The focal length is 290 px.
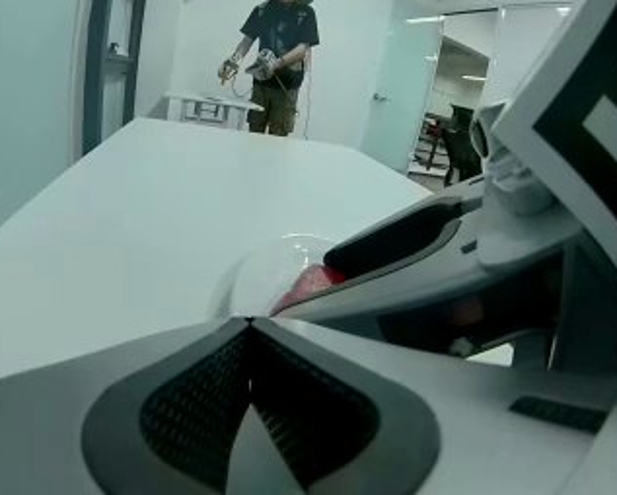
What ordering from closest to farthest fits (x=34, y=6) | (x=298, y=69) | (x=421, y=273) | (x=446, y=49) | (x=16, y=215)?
1. (x=421, y=273)
2. (x=16, y=215)
3. (x=34, y=6)
4. (x=298, y=69)
5. (x=446, y=49)

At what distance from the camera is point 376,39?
9.778ft

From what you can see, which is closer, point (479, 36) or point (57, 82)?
point (57, 82)

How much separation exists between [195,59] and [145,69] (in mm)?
1039

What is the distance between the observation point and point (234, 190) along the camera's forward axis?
1.191ft

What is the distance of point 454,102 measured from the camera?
11.909 ft

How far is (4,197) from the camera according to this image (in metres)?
0.552

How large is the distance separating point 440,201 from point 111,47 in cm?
182.6

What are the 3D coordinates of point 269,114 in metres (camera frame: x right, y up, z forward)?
(-0.265, 0.968, 1.986)

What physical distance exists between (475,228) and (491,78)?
383.1 cm

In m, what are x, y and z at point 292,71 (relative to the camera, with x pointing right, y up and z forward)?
(-0.076, 1.239, 1.849)

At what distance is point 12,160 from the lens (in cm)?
55.6

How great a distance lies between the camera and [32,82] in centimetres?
54.8

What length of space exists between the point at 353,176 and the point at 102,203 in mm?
447

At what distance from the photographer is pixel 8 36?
14.58 inches

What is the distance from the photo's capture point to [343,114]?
335.0cm

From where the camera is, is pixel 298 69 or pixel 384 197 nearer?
pixel 384 197

